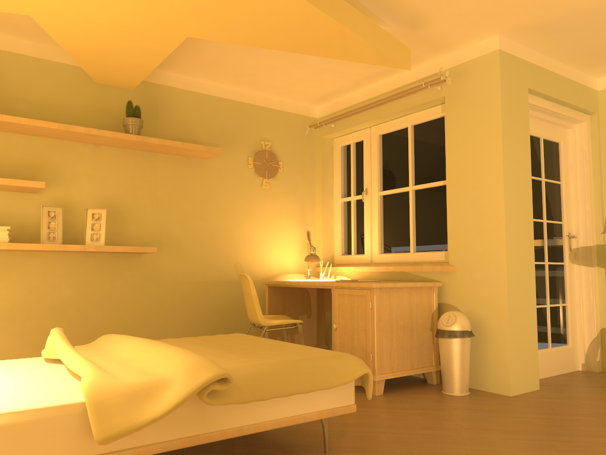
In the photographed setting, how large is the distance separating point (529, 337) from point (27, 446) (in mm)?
3067

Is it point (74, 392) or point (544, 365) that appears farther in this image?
point (544, 365)

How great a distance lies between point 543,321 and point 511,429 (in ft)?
5.25

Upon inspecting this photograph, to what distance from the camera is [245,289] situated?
3.98 metres

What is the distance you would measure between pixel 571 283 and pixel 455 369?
156 centimetres

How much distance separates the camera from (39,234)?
3.63m

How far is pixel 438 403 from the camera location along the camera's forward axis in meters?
3.18

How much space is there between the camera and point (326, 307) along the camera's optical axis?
4.80m

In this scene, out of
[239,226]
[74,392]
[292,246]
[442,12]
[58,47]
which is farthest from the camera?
[292,246]

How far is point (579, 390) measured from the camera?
3544 millimetres

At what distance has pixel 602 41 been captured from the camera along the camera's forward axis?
367cm

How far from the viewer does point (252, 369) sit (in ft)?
6.71

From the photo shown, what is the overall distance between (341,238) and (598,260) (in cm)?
217

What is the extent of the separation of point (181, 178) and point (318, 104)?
5.20 feet

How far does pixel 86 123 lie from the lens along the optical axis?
3865mm

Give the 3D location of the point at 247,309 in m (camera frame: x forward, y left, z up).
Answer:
(4.01, 0.42, -0.63)

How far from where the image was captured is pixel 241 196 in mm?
4593

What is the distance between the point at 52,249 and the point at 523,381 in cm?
319

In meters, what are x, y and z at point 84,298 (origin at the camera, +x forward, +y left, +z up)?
(3.77, 1.57, -0.51)

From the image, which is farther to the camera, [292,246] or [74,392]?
[292,246]

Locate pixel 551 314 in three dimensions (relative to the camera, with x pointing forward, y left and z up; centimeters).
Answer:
(410, -194, -68)

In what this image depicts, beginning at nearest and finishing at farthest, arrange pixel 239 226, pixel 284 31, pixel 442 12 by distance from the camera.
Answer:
pixel 284 31 < pixel 442 12 < pixel 239 226
